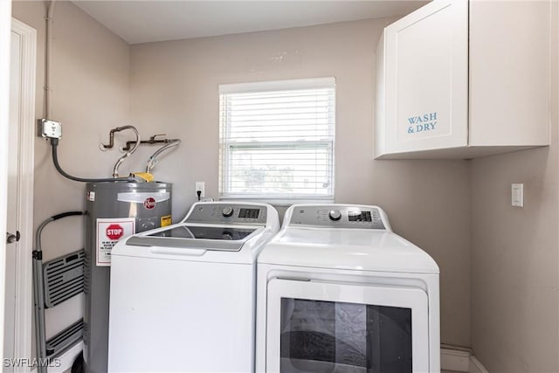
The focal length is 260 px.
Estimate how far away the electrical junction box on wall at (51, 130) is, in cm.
149.0
